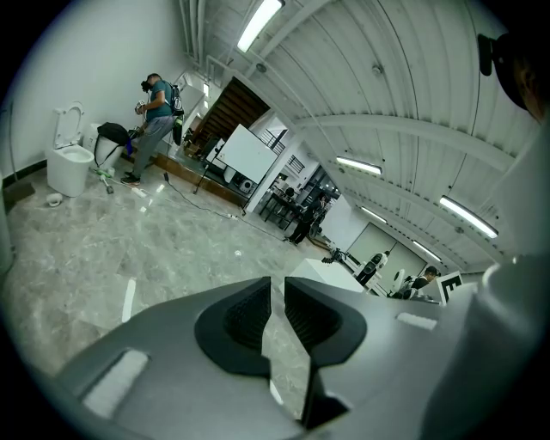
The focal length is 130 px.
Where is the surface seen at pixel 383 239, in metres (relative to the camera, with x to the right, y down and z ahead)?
(4.737, 1.004, 4.749)

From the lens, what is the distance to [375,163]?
2.451m

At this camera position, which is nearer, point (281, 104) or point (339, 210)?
point (281, 104)

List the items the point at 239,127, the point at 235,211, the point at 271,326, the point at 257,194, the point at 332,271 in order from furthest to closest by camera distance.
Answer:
the point at 257,194 > the point at 235,211 > the point at 239,127 > the point at 332,271 > the point at 271,326

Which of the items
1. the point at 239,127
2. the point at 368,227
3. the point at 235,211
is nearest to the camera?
the point at 239,127

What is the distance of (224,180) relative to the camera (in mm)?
3528

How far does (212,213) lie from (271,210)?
1.955 metres

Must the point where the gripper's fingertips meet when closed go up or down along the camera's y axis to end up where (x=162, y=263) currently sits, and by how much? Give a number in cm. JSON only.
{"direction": "down", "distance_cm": 35.3}

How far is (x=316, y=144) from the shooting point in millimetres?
3598

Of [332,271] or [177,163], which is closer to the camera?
[332,271]

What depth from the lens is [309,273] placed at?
4.670 ft

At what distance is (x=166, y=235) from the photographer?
1.131 metres

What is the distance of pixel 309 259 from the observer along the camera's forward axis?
1.565m

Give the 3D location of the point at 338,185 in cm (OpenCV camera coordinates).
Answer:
(248.9, -128.0, 489.1)

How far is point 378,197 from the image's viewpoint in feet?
12.144

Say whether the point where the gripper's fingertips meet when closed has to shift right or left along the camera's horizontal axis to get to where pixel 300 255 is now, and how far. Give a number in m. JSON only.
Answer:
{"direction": "right", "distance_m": 0.601}

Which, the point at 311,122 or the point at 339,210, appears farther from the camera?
the point at 339,210

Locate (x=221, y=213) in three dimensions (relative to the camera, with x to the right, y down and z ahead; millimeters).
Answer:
(-1103, -64, 2466)

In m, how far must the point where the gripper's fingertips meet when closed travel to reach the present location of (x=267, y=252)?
2.319

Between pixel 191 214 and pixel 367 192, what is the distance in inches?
204.67

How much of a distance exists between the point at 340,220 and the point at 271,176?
13.538ft

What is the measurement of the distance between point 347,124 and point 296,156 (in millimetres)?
4091

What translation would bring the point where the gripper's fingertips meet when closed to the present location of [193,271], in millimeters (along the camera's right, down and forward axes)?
(-784, 466, 931)

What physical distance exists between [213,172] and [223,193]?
1.007 meters

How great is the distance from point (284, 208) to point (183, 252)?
134.54 inches

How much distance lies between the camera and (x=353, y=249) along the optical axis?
5.565 m

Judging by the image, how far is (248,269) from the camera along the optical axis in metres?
1.595
